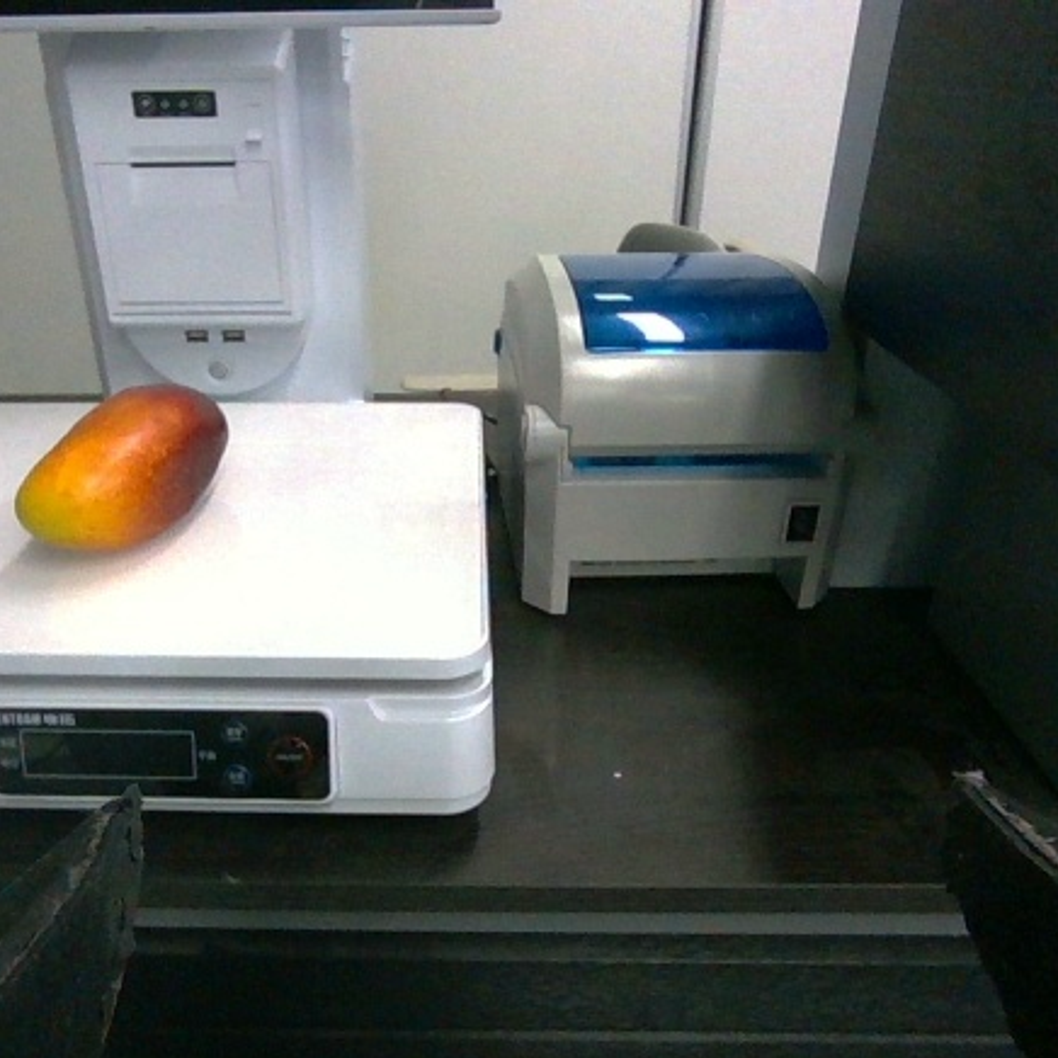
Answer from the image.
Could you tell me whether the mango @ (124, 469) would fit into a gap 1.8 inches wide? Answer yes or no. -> No.
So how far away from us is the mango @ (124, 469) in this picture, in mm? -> The camera is 407 millimetres from the mango @ (124, 469).
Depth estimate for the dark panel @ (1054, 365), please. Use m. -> The dark panel @ (1054, 365) sits about 0.320 metres away.
